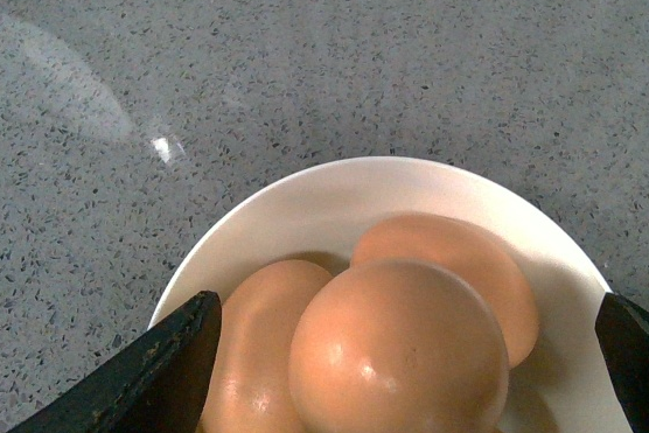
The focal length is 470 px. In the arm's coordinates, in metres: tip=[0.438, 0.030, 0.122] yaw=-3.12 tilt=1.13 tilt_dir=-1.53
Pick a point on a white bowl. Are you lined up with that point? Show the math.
White bowl: pixel (565, 418)
Going straight down, the gripper lands at: (399, 307)
Offset right in the picture ≈ 0.045 m
Offset up in the picture ≈ -0.016 m
Picture right, in the arm's axes = (cos(yaw), sin(yaw)) = (cos(-3.12), sin(-3.12)) = (-1.000, -0.022)
Picture up, in the arm's axes = (-sin(yaw), cos(yaw)) = (0.022, -1.000)
Move = offset right * picture right + offset up * picture up = 0.045 * (-1.000, -0.022) + (-0.016) * (0.022, -1.000) = (-0.045, 0.015) m
Goal = tip + move = (0.438, 0.030) + (-0.045, 0.015) = (0.393, 0.045) m
Length of the move = sqrt((-0.045)^2 + 0.015^2) = 0.047 m
Lined up (within 0.02 m)? 0.047 >= 0.02, so no
